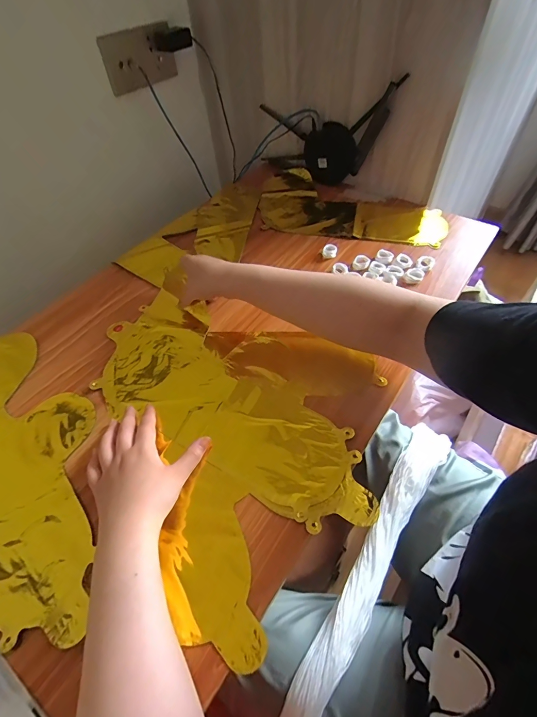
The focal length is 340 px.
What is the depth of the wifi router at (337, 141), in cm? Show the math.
Endpoints: (259, 106), (410, 74)
Physical span ~ 32.6 cm
Span in pixels = sqrt((410 - 259)**2 + (106 - 74)**2) = 154 px
Distance from the camera = focal length * physical span / span in pixels = 340 * 32.6 / 154 = 72.0 cm
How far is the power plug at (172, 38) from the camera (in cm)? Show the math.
Endpoints: (153, 45), (192, 37)
Physical span ~ 8.4 cm
Span in pixels = sqrt((192 - 153)**2 + (45 - 37)**2) = 40 px
Distance from the camera = focal length * physical span / span in pixels = 340 * 8.4 / 40 = 71.4 cm
